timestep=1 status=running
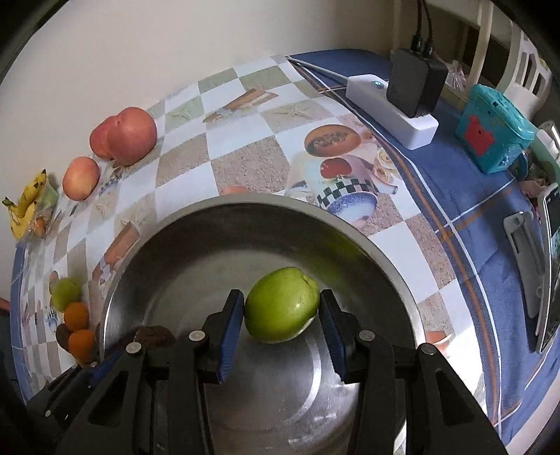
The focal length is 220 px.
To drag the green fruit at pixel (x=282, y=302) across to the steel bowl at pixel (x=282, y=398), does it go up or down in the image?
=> down
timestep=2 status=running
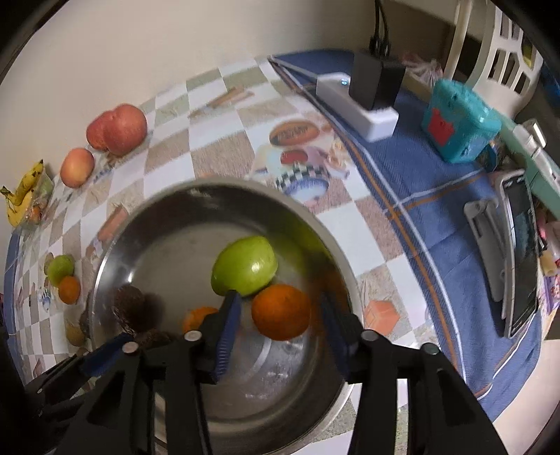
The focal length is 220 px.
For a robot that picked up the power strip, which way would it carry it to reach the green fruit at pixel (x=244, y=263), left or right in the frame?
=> left
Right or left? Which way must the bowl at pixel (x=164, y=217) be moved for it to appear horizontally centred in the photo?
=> right
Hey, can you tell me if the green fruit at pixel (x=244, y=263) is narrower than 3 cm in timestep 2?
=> no
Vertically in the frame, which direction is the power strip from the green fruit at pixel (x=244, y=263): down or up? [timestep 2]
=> up
